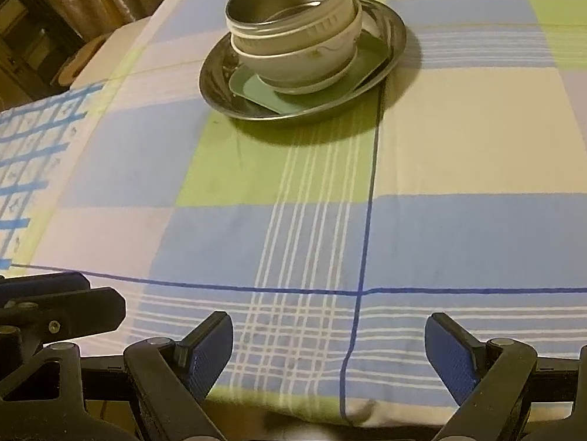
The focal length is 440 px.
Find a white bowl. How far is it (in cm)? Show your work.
Position in the image: (308, 65)
Edge pixels: (248, 66), (356, 40)
Apparent size = √((356 − 248)² + (66 − 40)²) = 111 px
Real size ≈ 10.0 cm
Depth = focal length × real size ÷ apparent size = 440 × 10.0 ÷ 111 = 39.6 cm
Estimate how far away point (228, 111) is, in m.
0.382
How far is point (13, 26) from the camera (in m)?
1.672
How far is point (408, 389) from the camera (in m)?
0.244
